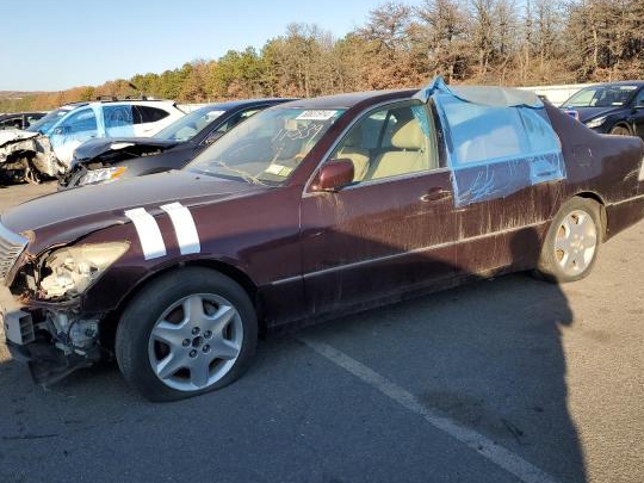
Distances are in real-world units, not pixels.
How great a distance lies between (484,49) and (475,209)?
3757 cm

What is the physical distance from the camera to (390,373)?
3.45 metres

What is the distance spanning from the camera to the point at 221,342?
326 centimetres

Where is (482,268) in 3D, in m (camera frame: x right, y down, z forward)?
(1.19, 0.20, 4.33)

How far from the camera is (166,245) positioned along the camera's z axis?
3.05 m

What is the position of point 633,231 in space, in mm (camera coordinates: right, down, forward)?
(3455, -105, 6505)

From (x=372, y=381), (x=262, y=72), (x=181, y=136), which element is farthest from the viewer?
(x=262, y=72)

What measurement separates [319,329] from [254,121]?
1.79m

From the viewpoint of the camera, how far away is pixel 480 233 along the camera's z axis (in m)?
4.22

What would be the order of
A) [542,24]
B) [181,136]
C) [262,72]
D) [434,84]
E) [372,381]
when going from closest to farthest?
[372,381], [434,84], [181,136], [542,24], [262,72]

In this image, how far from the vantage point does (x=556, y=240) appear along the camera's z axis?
4727 mm

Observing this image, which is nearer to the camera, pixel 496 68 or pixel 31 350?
pixel 31 350

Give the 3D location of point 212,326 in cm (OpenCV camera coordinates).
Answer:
(-60, 47, 322)

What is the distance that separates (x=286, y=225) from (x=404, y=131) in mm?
1334

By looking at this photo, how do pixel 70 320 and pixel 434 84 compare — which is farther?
pixel 434 84

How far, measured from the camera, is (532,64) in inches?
1441

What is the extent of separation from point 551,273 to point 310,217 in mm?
2363

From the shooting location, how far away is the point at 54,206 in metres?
3.58

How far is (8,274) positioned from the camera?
317cm

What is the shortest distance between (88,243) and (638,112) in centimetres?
1194

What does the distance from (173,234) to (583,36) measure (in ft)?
120

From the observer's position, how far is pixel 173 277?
3.09 m
